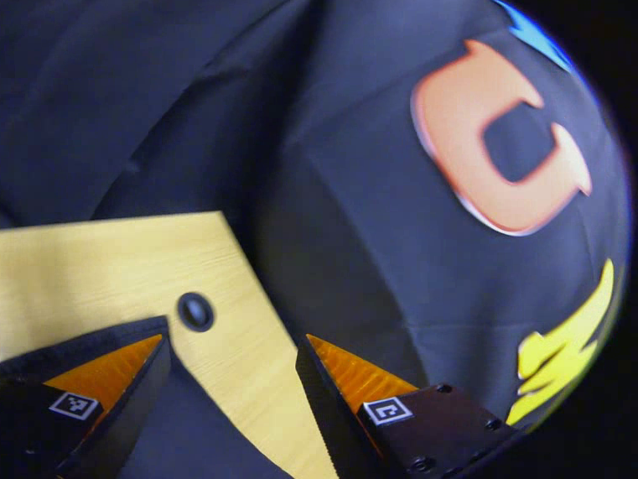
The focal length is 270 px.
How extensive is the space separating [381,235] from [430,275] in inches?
3.61

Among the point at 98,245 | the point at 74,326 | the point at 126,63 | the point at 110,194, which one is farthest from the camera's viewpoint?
the point at 110,194

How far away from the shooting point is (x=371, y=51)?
0.311 meters

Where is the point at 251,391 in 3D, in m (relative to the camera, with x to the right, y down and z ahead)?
(-0.069, 0.214, 0.276)

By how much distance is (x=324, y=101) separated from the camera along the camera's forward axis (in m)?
0.347

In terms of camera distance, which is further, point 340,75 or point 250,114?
point 250,114

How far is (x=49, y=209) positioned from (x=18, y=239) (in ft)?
1.447

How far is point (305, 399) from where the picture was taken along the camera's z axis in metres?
0.352

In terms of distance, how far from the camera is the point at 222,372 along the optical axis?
0.845 feet

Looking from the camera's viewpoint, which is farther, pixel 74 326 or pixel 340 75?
pixel 340 75

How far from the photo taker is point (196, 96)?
39.7 centimetres

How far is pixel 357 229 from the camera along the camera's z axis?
1.162 feet

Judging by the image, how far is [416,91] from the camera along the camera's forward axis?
1.037 feet

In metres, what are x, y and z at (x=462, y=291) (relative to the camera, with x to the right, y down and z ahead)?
(0.203, 0.077, 0.326)

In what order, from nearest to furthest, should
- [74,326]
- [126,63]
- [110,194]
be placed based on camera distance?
[74,326]
[126,63]
[110,194]

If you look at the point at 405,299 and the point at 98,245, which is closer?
the point at 98,245

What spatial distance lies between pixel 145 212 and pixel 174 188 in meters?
0.114

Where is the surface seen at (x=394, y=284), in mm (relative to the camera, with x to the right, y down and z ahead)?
(103, 66, 345)

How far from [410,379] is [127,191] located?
0.697m

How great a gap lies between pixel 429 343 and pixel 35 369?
436 millimetres

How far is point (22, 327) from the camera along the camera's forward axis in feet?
0.318

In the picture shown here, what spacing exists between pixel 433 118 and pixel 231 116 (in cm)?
33.0

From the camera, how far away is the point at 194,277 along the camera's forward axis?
302 millimetres
